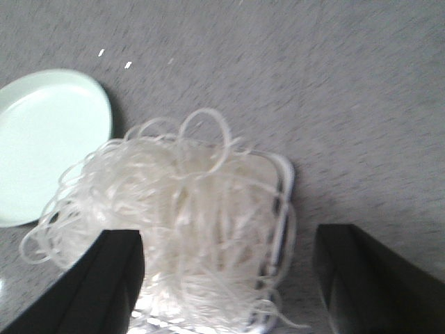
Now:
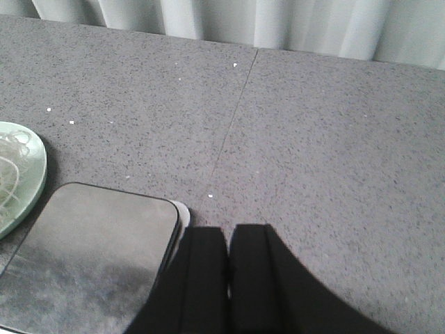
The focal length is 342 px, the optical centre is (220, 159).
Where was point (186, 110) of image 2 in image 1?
[256, 36]
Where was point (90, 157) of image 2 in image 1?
[155, 103]
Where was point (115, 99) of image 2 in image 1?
[172, 32]
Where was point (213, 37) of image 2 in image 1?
out of view
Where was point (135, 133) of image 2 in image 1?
[200, 70]
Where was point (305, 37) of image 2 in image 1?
out of view
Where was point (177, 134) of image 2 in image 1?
[249, 67]
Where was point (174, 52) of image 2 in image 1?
out of view
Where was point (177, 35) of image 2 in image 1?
out of view
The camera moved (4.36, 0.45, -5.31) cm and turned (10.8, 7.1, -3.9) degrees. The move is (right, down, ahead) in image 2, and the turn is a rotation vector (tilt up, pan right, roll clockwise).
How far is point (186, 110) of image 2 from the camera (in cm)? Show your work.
Match in image 1: (256, 36)
Lens distortion: small
Without the rotation = (256, 36) rotated by (-10.8, -7.1, 3.9) degrees = (218, 107)
Parallax in x = 218 - 186 = 32 px
Pixels from centre = 218 - 220 = -2 px
Depth = (focal length * move right - pixels from centre * move ahead) / parallax = (342 * 4.36 - (-2) * (-5.31)) / 32 = (1491.12 - 10.62) / 32 = 1480.5 / 32 = 46.3 cm
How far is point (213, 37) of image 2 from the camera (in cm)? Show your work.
Match in image 1: out of view, so can't triangulate
Depth by eye ≈ 57.5 cm
